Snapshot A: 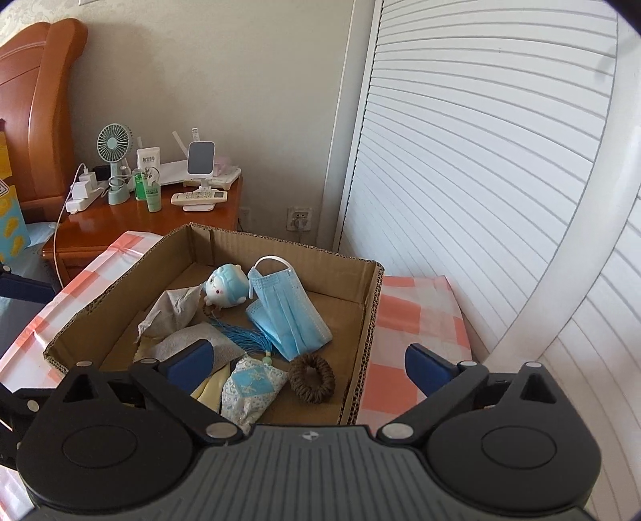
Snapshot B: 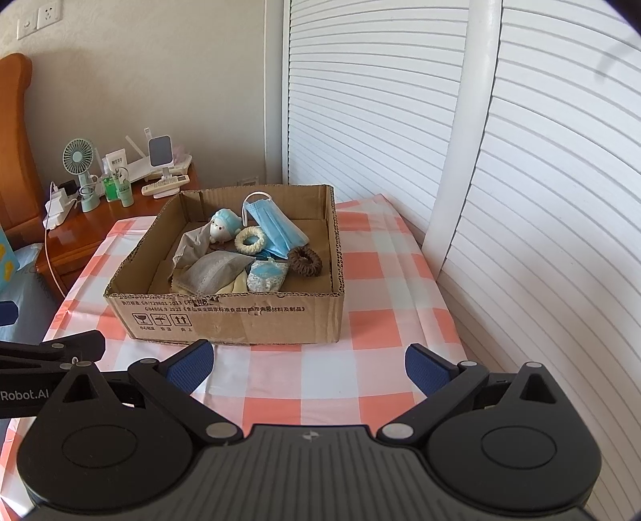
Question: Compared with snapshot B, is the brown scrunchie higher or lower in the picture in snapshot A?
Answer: lower

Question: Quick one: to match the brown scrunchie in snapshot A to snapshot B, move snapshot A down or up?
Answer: up

